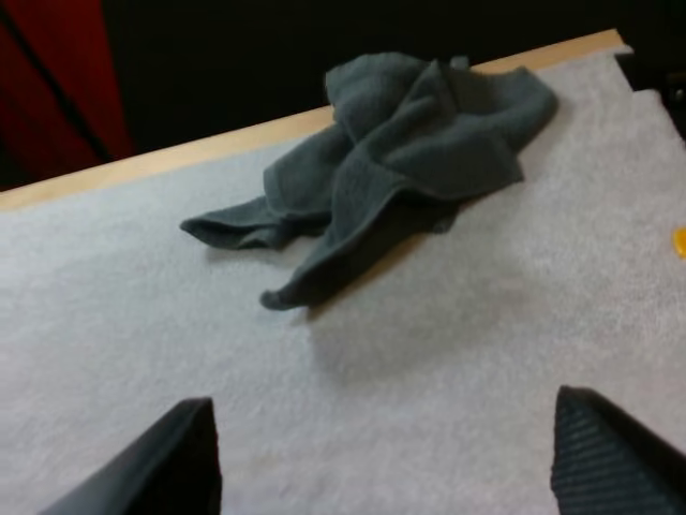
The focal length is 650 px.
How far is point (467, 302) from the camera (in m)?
0.434
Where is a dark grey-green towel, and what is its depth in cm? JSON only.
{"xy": [427, 136], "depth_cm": 48.4}
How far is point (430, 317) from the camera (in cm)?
43.5
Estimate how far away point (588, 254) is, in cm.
42.9
